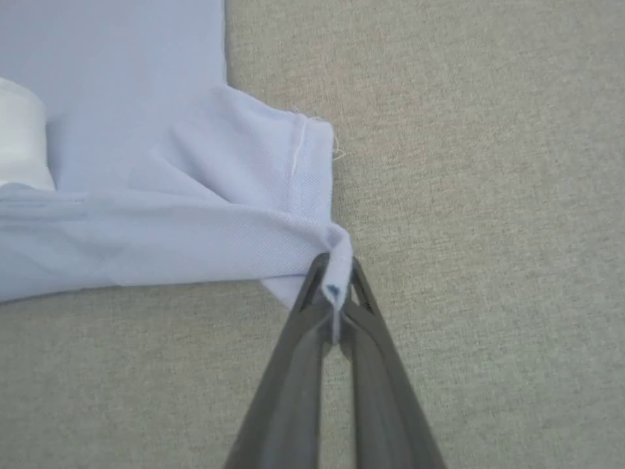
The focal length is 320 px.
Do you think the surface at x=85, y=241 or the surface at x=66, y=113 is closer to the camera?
the surface at x=85, y=241
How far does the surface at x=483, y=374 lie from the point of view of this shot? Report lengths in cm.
14.0 cm
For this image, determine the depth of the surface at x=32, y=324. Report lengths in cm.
18.5 cm
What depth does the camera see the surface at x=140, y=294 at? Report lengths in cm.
17.6 cm
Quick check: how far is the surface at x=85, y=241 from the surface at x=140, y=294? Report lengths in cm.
3.9 cm
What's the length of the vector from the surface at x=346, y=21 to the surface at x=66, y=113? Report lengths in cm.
18.9 cm
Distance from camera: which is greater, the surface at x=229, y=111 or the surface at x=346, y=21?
the surface at x=346, y=21
